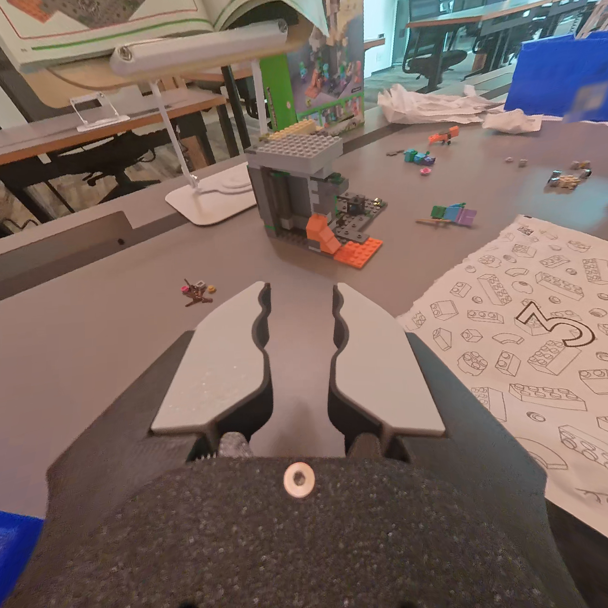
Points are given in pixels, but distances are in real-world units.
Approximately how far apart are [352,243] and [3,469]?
319mm

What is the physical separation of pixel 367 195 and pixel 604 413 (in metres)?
0.315

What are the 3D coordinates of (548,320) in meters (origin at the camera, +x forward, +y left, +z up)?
(0.179, -0.172, -0.011)

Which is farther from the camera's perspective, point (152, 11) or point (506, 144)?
point (506, 144)

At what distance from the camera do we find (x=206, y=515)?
0.044 meters

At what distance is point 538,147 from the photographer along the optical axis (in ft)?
1.281

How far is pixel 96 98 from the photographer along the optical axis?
1.298 metres

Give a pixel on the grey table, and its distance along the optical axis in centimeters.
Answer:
(98, 345), 22.6 centimeters

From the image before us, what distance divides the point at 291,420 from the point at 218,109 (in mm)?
2074

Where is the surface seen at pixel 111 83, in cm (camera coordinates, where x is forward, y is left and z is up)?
(26.8, 20.2, 23.1)

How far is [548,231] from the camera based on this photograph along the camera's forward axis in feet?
0.778

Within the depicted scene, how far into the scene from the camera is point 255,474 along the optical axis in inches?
1.94

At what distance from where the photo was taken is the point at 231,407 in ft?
0.217

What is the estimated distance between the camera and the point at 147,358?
0.690 ft

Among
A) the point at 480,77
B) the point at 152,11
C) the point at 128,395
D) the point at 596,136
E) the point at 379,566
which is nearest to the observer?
the point at 379,566

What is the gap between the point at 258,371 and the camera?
76 millimetres

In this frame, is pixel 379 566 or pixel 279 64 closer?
pixel 379 566

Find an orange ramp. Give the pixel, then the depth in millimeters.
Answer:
(320, 235), 258 millimeters

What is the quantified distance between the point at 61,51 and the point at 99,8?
55mm
